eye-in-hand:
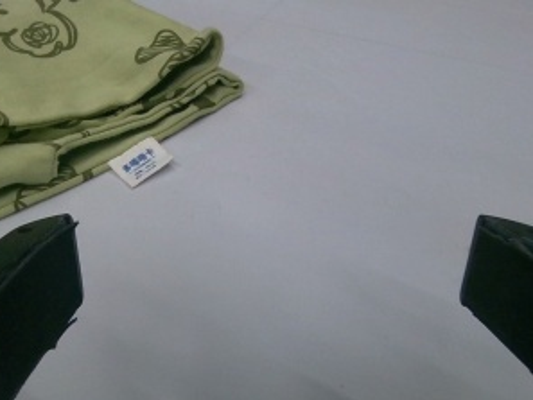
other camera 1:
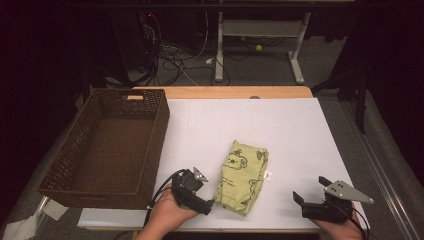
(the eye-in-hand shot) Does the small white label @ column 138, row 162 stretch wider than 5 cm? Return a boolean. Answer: False
